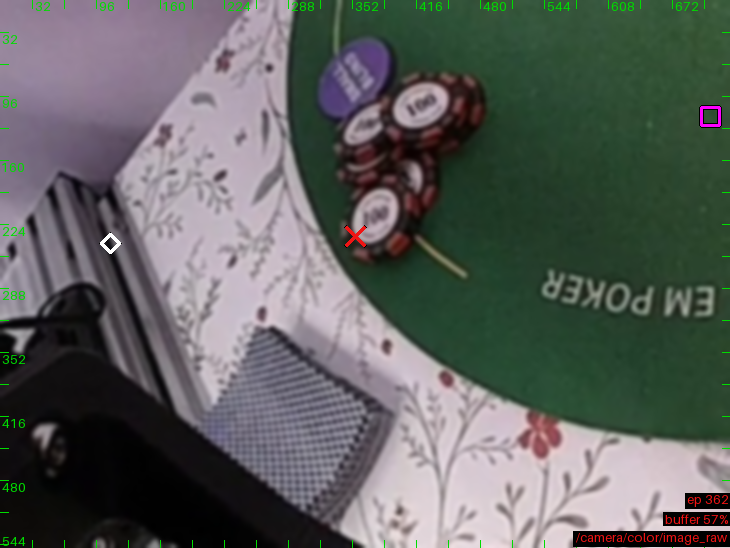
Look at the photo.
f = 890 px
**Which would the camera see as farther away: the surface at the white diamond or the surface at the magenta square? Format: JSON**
{"result": "surface at the white diamond"}

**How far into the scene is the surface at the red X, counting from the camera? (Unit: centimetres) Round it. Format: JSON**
{"result_cm": 40}

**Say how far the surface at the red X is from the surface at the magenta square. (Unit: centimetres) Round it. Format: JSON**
{"result_cm": 16}

